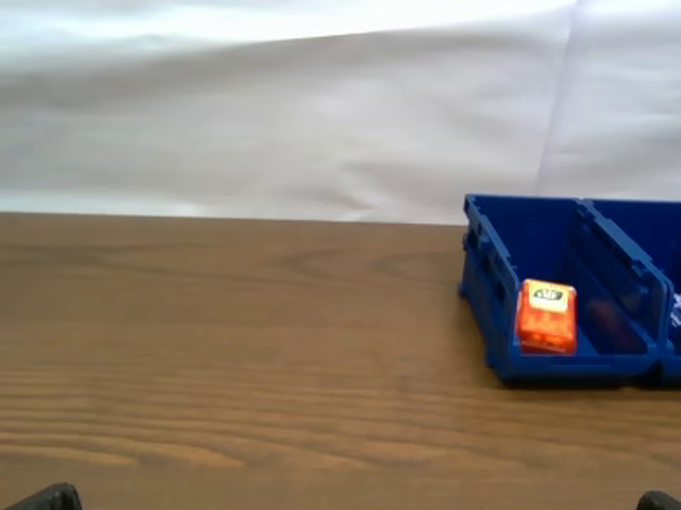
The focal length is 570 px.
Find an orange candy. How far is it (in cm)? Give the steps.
Pixel: (545, 303)
Opposite edges: (517, 315), (575, 318)
Size in pixels = sqrt((575 - 517)^2 + (318 - 315)^2) = 58 px
Actual size ≈ 3.9 cm
Depth = focal length * actual size / size in pixels = 570 * 3.9 / 58 = 38.3 cm
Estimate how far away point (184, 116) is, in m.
0.56
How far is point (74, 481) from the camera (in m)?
0.31
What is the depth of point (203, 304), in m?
0.47
